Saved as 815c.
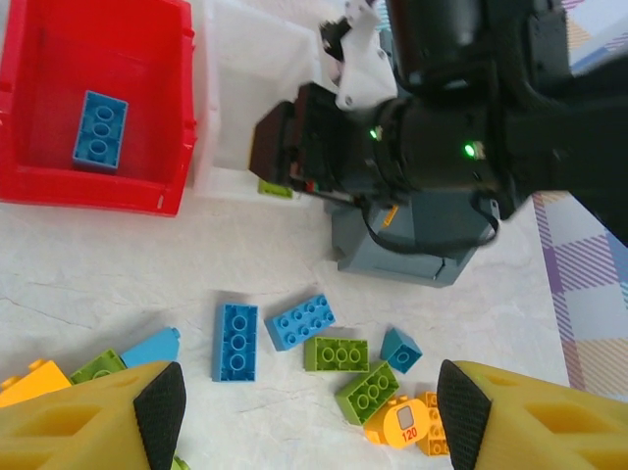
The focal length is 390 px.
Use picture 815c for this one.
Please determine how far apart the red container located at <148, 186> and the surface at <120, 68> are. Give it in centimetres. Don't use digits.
fourteen centimetres
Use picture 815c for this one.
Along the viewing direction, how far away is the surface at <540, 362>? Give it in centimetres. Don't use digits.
fifty-eight centimetres
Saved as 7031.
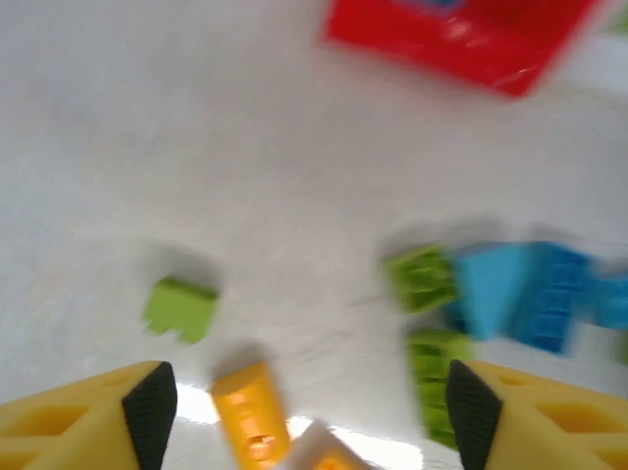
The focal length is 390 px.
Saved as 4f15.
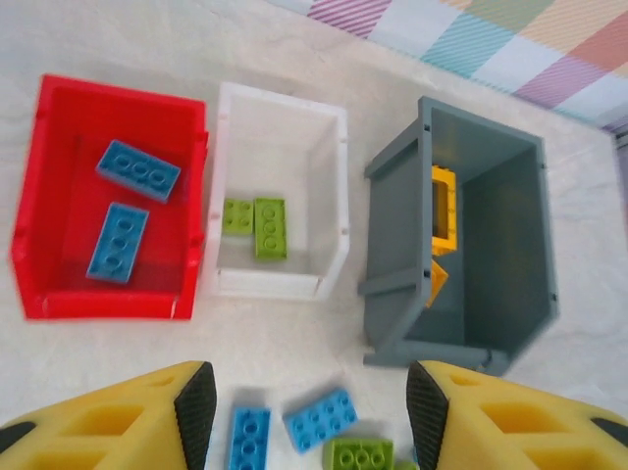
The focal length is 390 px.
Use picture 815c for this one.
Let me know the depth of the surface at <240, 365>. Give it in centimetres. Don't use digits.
thirty-two centimetres
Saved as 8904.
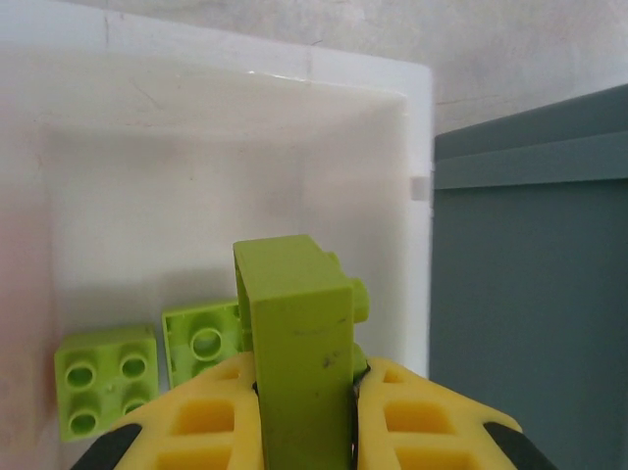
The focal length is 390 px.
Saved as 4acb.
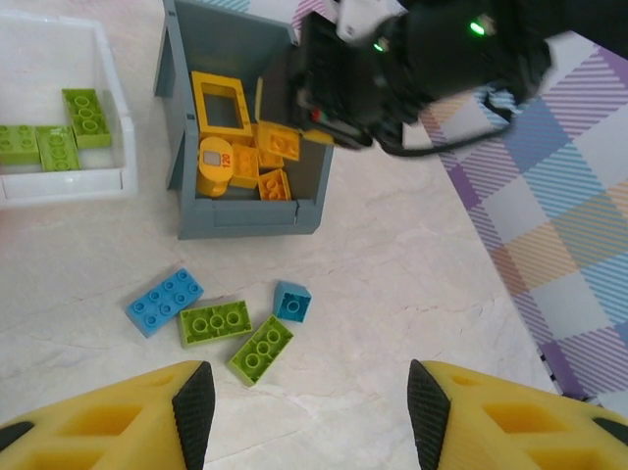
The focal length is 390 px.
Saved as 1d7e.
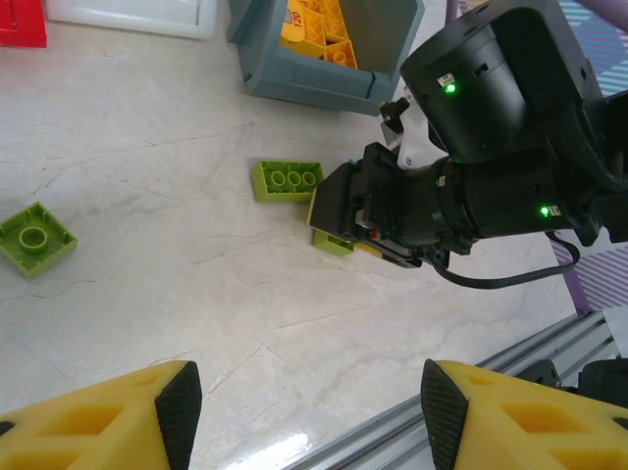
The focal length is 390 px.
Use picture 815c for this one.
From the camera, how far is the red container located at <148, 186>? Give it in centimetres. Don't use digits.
thirty centimetres
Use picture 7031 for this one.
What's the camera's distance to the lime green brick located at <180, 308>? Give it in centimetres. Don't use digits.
eighteen centimetres
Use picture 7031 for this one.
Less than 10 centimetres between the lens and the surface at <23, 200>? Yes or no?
no
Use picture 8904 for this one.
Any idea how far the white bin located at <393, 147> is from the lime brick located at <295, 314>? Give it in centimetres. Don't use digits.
seven centimetres
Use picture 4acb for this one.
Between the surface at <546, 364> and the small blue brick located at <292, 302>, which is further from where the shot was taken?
the surface at <546, 364>
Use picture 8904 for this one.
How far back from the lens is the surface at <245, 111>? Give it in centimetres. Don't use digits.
twelve centimetres
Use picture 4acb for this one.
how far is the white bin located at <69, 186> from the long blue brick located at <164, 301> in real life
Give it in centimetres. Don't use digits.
thirteen centimetres
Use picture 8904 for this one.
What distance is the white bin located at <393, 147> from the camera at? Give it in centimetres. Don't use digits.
eleven centimetres
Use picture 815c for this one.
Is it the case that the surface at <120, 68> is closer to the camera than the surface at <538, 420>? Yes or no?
no
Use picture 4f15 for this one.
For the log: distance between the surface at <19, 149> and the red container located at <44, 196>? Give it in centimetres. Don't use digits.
ten centimetres
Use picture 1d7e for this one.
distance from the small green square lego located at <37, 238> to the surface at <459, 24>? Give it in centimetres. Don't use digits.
twenty-six centimetres
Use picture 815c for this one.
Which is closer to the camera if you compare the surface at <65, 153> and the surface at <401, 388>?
the surface at <65, 153>
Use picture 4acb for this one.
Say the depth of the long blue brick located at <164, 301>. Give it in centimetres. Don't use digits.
thirty-five centimetres
